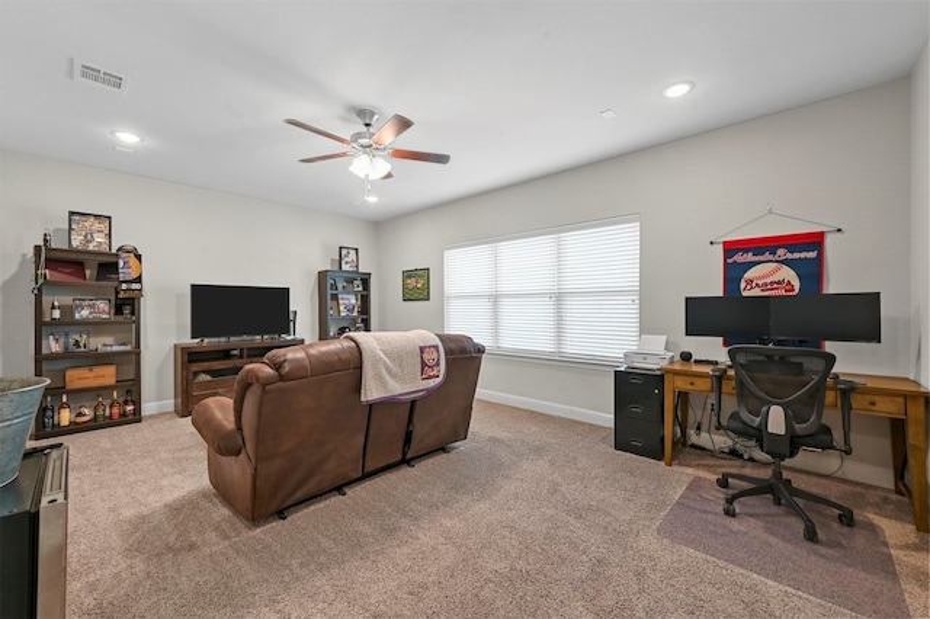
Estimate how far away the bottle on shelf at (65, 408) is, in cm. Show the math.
Edge pixels: (63, 393), (65, 427)
Actual size ≈ 32.2 cm
Size in the image = sqrt((65 - 63)^2 + (427 - 393)^2) = 34 px
Focal length ≈ 390 px
Distance = focal length * actual size / size in the image = 390 * 32.2 / 34 = 369.4 cm
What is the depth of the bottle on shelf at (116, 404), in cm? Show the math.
Edge pixels: (115, 390), (115, 420)
Actual size ≈ 30.9 cm
Size in the image = 420 - 390 = 30 px
Distance = focal length * actual size / size in the image = 390 * 30.9 / 30 = 401.7 cm
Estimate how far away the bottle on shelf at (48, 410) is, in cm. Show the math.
Edge pixels: (48, 395), (47, 430)
Actual size ≈ 32.7 cm
Size in the image = sqrt((48 - 47)^2 + (430 - 395)^2) = 35 px
Distance = focal length * actual size / size in the image = 390 * 32.7 / 35 = 364.4 cm
